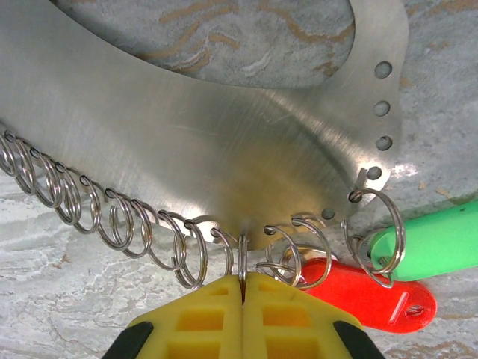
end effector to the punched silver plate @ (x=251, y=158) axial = 0.015 m
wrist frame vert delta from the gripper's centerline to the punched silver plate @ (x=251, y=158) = up: 0.039 m
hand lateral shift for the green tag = right: 0.060 m
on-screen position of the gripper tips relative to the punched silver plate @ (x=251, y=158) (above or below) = below
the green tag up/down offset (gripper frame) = up: 0.019 m
